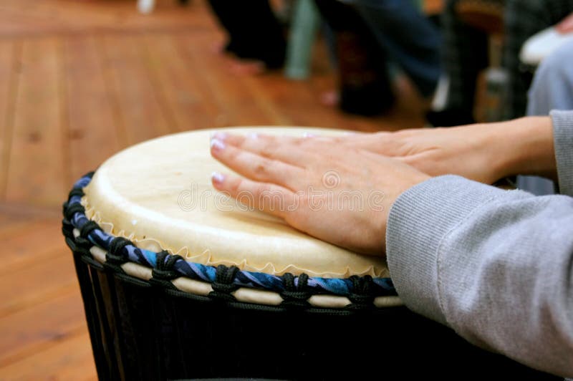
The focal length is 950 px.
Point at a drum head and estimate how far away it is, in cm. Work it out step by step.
Position in the image: (206, 215)
Endpoints: (97, 172), (387, 276)
Size in the image = sqrt((387 - 97)^2 + (276 - 172)^2) = 308 px
Actual size ≈ 26.2 cm
Depth = focal length * actual size / size in the image = 950 * 26.2 / 308 = 80.8 cm
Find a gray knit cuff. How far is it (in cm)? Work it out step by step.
Position in the image: (427, 235)
Endpoints: (403, 301), (450, 175)
Size in the image = sqrt((450 - 403)^2 + (301 - 175)^2) = 134 px
Actual size ≈ 10.2 cm
Depth = focal length * actual size / size in the image = 950 * 10.2 / 134 = 72.3 cm
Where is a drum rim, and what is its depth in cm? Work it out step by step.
Position in the image: (211, 272)
Endpoints: (65, 229), (400, 304)
Size in the image = sqrt((400 - 65)^2 + (304 - 229)^2) = 343 px
Actual size ≈ 27.6 cm
Depth = focal length * actual size / size in the image = 950 * 27.6 / 343 = 76.4 cm
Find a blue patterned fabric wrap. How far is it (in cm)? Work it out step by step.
Position in the image: (210, 271)
Endpoints: (73, 225), (394, 294)
Size in the image = sqrt((394 - 73)^2 + (294 - 225)^2) = 328 px
Actual size ≈ 26.2 cm
Depth = focal length * actual size / size in the image = 950 * 26.2 / 328 = 75.9 cm
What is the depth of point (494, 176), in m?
0.863
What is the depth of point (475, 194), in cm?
72.0
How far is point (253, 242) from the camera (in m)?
0.772
